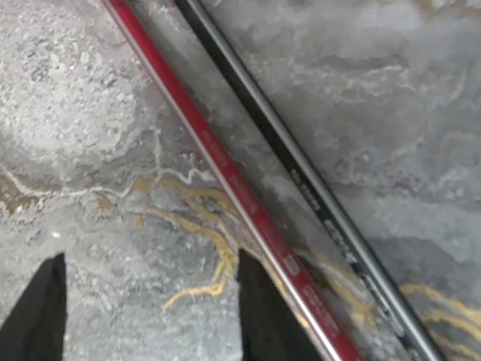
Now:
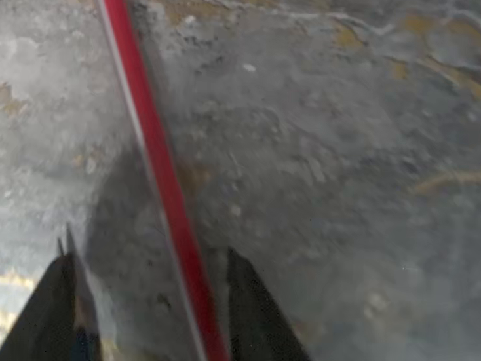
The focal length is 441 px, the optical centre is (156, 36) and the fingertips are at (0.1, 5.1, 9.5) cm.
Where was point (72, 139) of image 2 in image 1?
out of view
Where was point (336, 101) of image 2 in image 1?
[107, 249]
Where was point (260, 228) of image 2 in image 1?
[81, 348]
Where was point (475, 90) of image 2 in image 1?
[186, 225]
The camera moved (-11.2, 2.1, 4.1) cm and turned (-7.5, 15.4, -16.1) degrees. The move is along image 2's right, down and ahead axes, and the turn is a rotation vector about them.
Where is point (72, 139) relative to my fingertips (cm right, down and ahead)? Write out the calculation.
Same point in image 1: out of view, so can't triangulate
Estimated depth ≈ 10.9 cm
Right of the camera = (x - centre x) × depth / focal length = (72 - 156) × 10.9 / 441 = -2.1 cm
Down from the camera = (y - centre y) × depth / focal length = (139 - 36) × 10.9 / 441 = 2.5 cm
Offset = (right, down, depth) - fingertips = (-2.1, 2.5, 10.9) - (0.1, 5.1, 9.5) = (-2.2, -2.6, 1.4) cm
Between the fingers? no
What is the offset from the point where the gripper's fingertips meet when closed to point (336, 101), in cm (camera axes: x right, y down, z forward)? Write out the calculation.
Same point in image 1: (107, 249)
Lens distortion: small
Without the rotation = (107, 249) rotated by (7.5, -15.4, 16.1) degrees = (-65, 158)
Shift in x = -65 - 336 = -401 px
Pixels from centre = -65 - 156 = -221 px
Depth = (focal length × move right - pixels from centre × move ahead) / shift = (441 × (-11.2) - (-221) × 4.1) / (-401) = (-4939.2 - (-906.1)) / (-401) = -4033.1 / (-401) = 10.1 cm
Right of the camera = (x - centre x) × depth / focal length = (336 - 156) × 10.1 / 441 = 4.1 cm
Down from the camera = (y - centre y) × depth / focal length = (101 - 36) × 10.1 / 441 = 1.5 cm
Offset = (right, down, depth) - fingertips = (4.1, 1.5, 10.1) - (0.1, 5.1, 9.5) = (4.0, -3.6, 0.6) cm
Between the fingers? no
